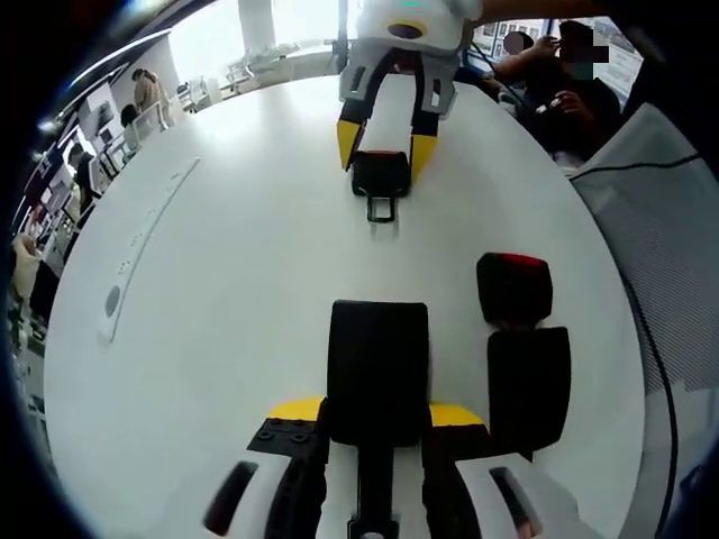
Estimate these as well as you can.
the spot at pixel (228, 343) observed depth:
13 centimetres.
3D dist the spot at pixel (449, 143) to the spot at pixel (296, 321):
26 centimetres.
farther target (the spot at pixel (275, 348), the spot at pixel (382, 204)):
The spot at pixel (382, 204).
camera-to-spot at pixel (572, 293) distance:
15 centimetres.
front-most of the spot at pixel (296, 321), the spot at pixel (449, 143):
The spot at pixel (296, 321).
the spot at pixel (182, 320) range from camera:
14 centimetres.
